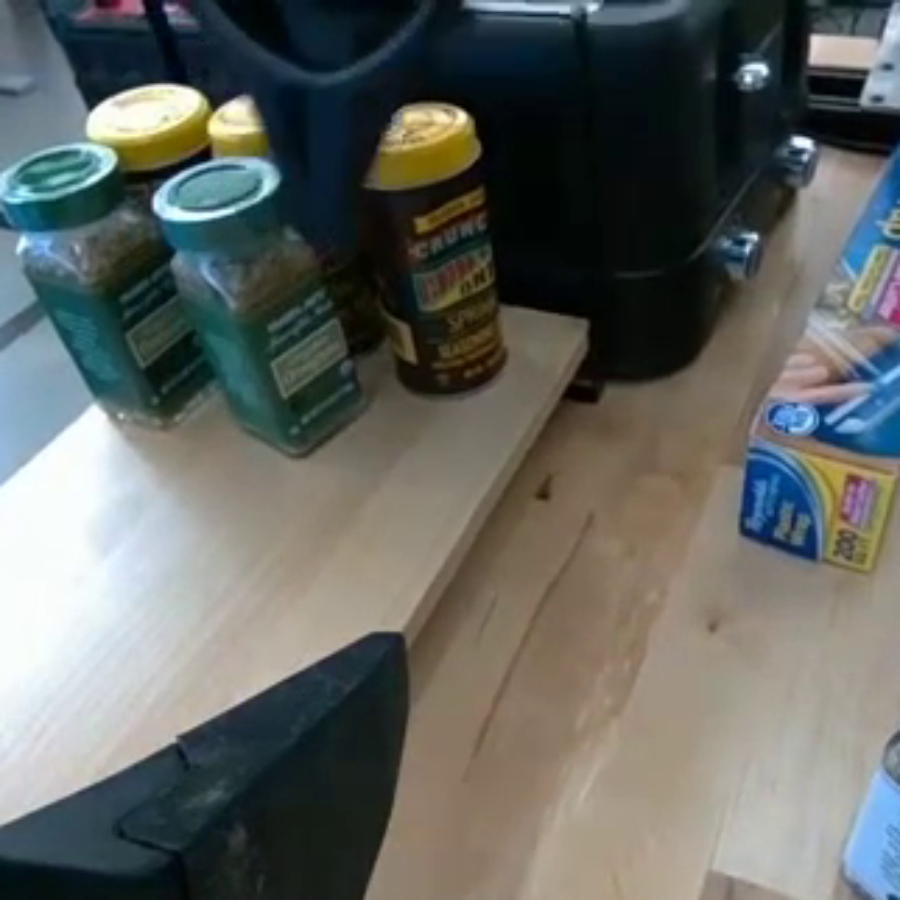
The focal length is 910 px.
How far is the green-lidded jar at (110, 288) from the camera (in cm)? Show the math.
Actual size ~ 11.3 cm
Edges: (42, 152), (176, 420)
Size in the image = sqrt((176 - 42)**2 + (420 - 152)**2) = 300 px
Depth = focal length * actual size / size in the image = 910 * 11.3 / 300 = 34.3 cm
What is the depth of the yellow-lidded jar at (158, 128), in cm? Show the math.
Actual size ~ 4.2 cm
Edges: (118, 158), (201, 97)
Size in the image = sqrt((201 - 118)**2 + (158 - 97)**2) = 103 px
Depth = focal length * actual size / size in the image = 910 * 4.2 / 103 = 37.1 cm
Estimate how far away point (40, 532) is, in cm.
35.6
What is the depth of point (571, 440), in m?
0.44
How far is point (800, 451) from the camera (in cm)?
33.9
